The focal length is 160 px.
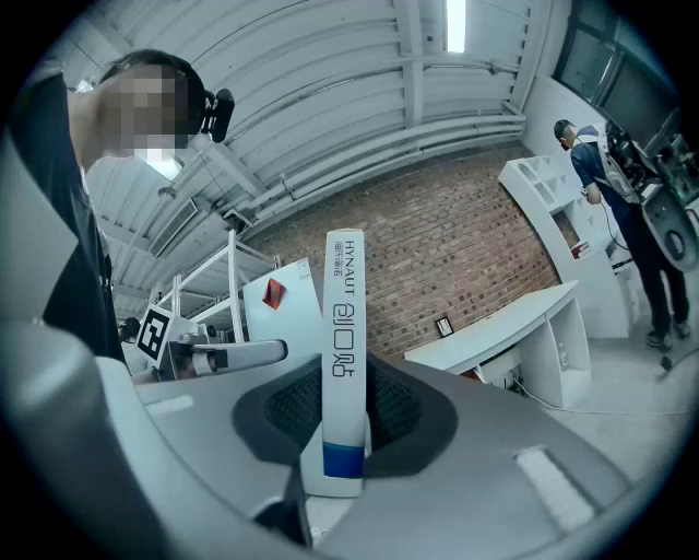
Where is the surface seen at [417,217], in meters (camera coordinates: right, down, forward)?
(0.673, -0.544, 1.530)

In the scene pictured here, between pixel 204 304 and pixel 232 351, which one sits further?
pixel 204 304

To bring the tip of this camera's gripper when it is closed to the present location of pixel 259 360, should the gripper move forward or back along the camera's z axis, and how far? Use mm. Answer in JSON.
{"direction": "forward", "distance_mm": 57}

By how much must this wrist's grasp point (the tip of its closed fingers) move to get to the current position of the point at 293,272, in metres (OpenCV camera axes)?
(-0.328, -0.047, 0.838)

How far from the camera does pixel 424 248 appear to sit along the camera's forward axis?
1.428 meters

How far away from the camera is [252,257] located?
1362 mm

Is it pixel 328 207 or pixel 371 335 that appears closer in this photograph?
pixel 371 335

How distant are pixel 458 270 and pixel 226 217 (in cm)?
247.2

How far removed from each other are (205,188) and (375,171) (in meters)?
2.040

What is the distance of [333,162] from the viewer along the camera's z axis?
1.442 metres

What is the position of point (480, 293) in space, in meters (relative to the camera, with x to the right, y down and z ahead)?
(1.115, 0.187, 1.197)

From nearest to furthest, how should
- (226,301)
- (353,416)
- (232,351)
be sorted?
(353,416) < (232,351) < (226,301)

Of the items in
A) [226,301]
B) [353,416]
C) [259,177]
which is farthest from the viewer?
[259,177]

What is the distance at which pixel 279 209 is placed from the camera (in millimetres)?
1721

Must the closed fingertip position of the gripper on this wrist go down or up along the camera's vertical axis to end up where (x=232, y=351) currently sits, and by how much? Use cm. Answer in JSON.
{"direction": "down", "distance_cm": 4.0}

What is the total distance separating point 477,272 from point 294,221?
2.000 m

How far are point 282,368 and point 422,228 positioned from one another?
165.8 centimetres

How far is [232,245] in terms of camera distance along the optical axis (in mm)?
1078

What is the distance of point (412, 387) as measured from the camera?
6.1cm

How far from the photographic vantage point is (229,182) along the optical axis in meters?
1.543

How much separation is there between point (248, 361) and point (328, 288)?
0.154m

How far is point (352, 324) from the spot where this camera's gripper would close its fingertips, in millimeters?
29

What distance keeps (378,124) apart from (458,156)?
3.589 ft

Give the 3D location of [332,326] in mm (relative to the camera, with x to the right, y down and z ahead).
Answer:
(-10, 31, 92)

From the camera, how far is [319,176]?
1.599 meters

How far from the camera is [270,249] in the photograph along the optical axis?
184.2cm

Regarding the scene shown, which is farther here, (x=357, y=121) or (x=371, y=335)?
(x=357, y=121)
